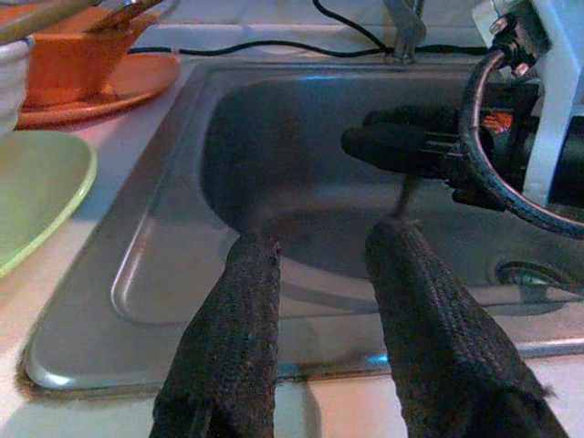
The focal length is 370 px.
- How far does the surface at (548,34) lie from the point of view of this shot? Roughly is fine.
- 14 cm.
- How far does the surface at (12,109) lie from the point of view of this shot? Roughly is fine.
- 16 cm.
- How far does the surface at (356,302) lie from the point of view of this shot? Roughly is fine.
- 12 cm.
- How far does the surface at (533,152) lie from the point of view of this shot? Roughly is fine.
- 16 cm.
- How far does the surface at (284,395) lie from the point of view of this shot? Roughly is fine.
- 10 cm.
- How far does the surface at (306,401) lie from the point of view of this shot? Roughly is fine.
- 10 cm.
